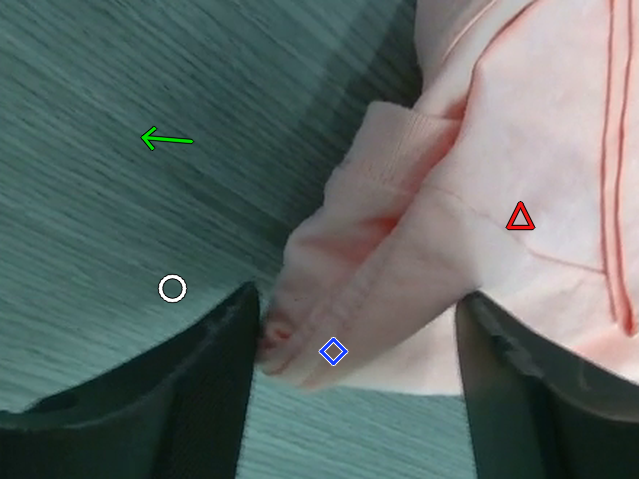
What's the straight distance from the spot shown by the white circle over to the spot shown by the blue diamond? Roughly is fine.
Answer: 48 millimetres.
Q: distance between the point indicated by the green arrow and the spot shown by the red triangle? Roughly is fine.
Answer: 104 millimetres.
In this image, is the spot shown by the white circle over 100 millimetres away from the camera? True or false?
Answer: True.
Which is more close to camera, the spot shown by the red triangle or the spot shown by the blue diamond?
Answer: The spot shown by the blue diamond.
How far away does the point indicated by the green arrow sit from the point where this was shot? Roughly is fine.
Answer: 136 millimetres.
